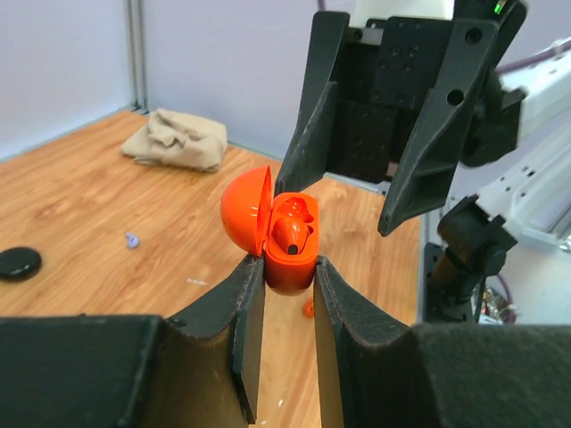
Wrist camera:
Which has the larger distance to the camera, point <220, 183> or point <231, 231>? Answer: point <220, 183>
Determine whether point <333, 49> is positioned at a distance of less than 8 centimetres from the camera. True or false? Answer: false
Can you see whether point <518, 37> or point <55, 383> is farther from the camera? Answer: point <518, 37>
